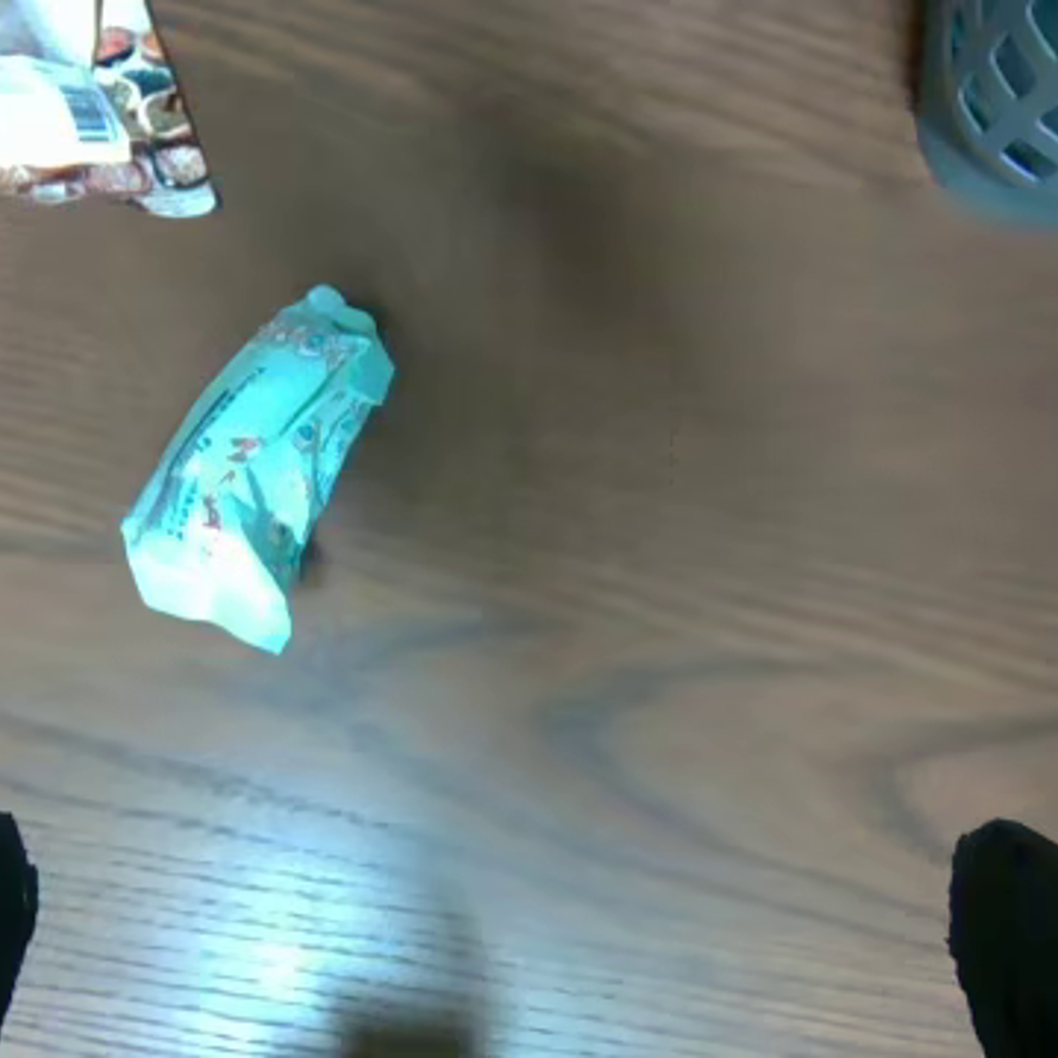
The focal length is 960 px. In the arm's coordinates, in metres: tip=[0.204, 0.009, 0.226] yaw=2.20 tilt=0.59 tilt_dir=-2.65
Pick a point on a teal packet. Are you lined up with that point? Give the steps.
Teal packet: pixel (230, 504)
Going straight down, the gripper lands at: (421, 718)
Gap right in the image: about -0.058 m
Gap up in the image: about 0.065 m
Image right, in the arm's axes = (cos(yaw), sin(yaw)) = (cos(2.20), sin(2.20)) = (-0.589, 0.808)
Image up, in the arm's axes = (-sin(yaw), cos(yaw)) = (-0.808, -0.589)
Move = gap right * image right + gap up * image up = -0.058 * (-0.589, 0.808) + 0.065 * (-0.808, -0.589) = (-0.018, -0.085) m
Goal = tip + move = (0.204, 0.009) + (-0.018, -0.085) = (0.186, -0.076) m
Distance to move = sqrt((-0.018)^2 + (-0.085)^2) = 0.087 m
Lined up (within 0.02 m)? 0.087 >= 0.02, so no
